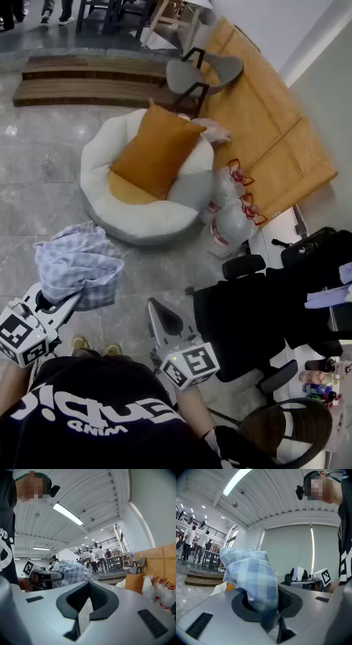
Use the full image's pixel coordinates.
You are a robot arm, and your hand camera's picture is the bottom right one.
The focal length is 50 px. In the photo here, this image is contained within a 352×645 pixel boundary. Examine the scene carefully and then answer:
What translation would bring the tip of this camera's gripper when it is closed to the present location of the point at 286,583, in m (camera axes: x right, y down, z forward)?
(0.460, 0.501, 0.856)

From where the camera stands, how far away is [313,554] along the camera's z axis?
1035 millimetres

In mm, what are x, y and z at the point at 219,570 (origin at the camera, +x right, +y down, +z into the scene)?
(-2090, 631, 1944)

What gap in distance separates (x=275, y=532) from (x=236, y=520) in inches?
76.86

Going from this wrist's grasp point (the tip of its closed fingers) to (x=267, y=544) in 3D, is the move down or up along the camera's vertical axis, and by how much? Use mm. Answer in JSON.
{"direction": "up", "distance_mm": 524}

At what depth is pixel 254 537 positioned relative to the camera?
216.2 centimetres

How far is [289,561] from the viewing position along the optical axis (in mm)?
1349

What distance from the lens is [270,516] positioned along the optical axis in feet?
5.74

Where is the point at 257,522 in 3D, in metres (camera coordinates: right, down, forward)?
(-0.340, -1.624, 2.186)

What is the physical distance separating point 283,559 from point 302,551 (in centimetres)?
58.2

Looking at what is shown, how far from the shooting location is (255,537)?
2.11 metres

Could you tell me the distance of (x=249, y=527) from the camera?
96.39 inches

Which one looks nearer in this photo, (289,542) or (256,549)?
(289,542)

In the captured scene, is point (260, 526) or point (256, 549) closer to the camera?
point (256, 549)

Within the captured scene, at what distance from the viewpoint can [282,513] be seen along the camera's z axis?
4.817 feet

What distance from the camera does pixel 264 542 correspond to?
2.00m

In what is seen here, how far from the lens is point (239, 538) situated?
3.03 m

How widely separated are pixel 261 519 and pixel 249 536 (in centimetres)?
99.1

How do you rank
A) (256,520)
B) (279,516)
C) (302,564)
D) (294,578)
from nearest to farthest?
(294,578) < (302,564) < (279,516) < (256,520)

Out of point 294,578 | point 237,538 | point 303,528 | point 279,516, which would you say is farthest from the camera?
point 237,538

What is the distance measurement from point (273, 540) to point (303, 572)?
54.43 inches

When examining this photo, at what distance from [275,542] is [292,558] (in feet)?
2.63

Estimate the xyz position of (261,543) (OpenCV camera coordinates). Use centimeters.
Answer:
(-9.2, -55.5, 207.0)

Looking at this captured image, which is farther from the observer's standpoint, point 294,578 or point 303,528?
point 303,528

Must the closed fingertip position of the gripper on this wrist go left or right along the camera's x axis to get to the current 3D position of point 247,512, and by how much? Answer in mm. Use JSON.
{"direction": "left", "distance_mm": 684}

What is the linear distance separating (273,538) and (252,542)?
860 millimetres

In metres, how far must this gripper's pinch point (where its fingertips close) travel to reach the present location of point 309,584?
0.18
